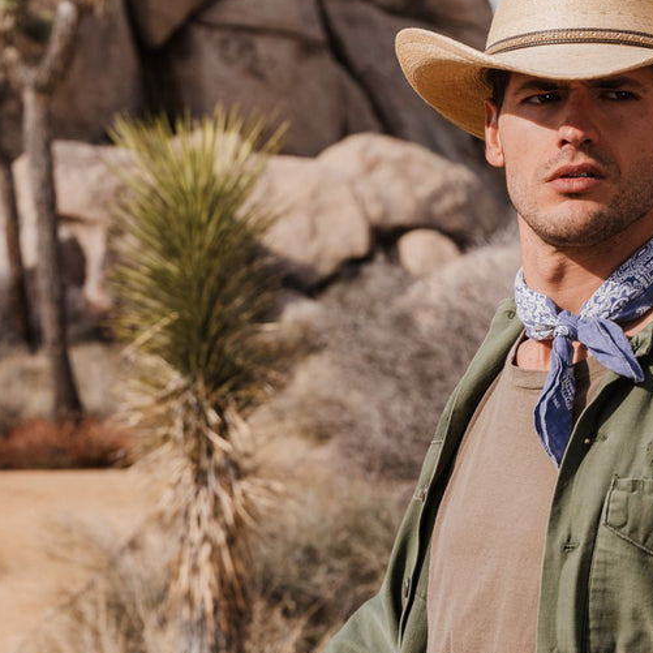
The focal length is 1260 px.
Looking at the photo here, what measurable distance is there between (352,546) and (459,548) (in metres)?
5.28

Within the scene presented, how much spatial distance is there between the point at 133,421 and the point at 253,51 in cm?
2311

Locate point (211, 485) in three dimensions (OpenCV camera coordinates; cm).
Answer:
(-51, 70, 556)

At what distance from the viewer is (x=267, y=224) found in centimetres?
578

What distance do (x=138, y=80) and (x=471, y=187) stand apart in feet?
27.6

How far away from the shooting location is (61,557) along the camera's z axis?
8090 millimetres

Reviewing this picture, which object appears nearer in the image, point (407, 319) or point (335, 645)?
point (335, 645)

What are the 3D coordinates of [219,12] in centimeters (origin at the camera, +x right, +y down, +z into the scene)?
(-233, -683, 2777)

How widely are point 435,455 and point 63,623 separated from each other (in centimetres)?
505

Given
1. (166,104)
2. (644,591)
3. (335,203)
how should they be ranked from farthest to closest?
1. (166,104)
2. (335,203)
3. (644,591)

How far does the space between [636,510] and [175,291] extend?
4066 mm

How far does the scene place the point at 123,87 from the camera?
26410mm

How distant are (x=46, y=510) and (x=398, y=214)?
12.2 metres

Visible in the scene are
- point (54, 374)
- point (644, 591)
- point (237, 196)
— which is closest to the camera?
point (644, 591)

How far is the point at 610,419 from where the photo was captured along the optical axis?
66.0 inches

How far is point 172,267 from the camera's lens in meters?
5.45

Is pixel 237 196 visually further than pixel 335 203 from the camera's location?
No

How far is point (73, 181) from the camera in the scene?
71.3ft

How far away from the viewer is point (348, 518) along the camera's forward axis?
7.29 meters

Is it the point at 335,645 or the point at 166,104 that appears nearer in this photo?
the point at 335,645

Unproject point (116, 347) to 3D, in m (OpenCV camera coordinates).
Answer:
(-3.05, 0.31, 18.39)

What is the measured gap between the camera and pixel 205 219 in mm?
5461

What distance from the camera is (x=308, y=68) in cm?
2873
